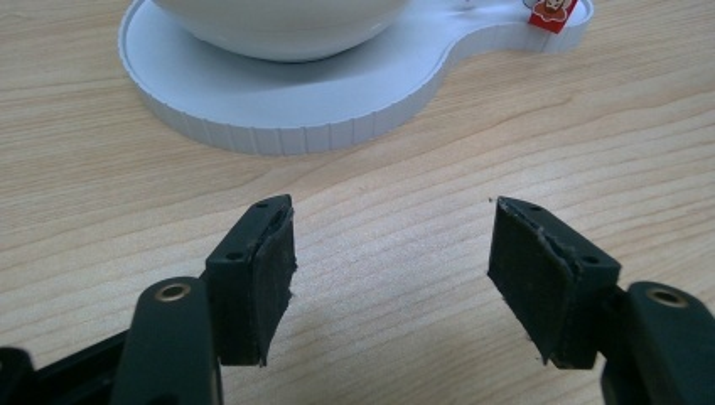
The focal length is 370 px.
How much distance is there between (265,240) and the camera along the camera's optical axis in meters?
0.079

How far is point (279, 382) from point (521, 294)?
73 mm

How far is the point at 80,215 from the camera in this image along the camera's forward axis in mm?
137

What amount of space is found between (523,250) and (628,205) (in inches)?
3.92

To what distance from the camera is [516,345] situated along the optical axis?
11.7cm

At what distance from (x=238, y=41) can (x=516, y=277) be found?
125mm

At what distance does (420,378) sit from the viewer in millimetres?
111

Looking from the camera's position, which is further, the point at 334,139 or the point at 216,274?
the point at 334,139

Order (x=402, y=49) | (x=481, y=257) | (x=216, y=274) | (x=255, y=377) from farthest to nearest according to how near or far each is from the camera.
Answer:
(x=402, y=49)
(x=481, y=257)
(x=255, y=377)
(x=216, y=274)

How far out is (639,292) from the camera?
0.064 m

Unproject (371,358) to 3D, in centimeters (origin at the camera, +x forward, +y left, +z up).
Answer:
(11.3, -0.4, -4.8)

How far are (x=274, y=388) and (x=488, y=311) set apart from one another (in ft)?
0.238

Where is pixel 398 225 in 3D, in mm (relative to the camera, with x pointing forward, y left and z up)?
(140, -16, -9)

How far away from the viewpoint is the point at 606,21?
8.98 inches

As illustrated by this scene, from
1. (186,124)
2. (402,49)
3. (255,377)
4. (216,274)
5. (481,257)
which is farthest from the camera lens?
(402,49)

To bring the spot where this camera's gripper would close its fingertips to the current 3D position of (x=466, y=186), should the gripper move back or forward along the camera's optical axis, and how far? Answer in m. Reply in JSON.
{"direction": "forward", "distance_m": 0.038}

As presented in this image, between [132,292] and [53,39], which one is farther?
[53,39]

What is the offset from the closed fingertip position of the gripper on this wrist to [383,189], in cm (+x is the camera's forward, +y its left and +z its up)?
(3.6, -0.1, 1.3)

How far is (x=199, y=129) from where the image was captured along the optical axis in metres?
0.153

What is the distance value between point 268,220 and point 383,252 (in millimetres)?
59

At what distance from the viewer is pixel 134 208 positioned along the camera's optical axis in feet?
0.458

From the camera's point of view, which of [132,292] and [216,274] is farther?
[132,292]

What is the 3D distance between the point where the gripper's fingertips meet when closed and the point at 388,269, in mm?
23

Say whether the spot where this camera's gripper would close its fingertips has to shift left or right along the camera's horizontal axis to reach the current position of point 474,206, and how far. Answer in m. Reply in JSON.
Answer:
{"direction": "right", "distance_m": 0.037}

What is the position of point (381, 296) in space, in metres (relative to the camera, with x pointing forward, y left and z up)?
(0.124, -0.008, -0.032)

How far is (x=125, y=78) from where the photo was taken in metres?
0.181

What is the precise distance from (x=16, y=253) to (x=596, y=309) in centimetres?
17.5
